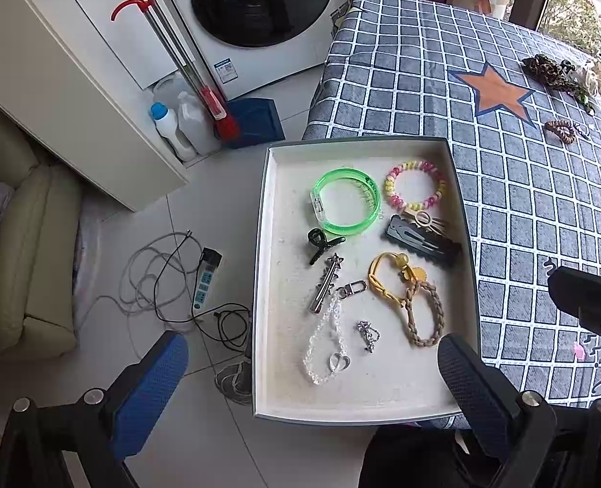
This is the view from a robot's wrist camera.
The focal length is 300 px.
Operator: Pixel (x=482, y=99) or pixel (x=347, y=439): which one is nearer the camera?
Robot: pixel (x=482, y=99)
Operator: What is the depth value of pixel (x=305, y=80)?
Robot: 116.8 cm
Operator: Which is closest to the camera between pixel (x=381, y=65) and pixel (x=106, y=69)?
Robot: pixel (x=381, y=65)
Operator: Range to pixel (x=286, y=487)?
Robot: 68.4 cm
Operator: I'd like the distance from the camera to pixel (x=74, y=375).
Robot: 91.6 cm
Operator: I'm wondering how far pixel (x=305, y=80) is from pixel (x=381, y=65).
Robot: 89.4 cm
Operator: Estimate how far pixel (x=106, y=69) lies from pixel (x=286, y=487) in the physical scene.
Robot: 137.7 cm
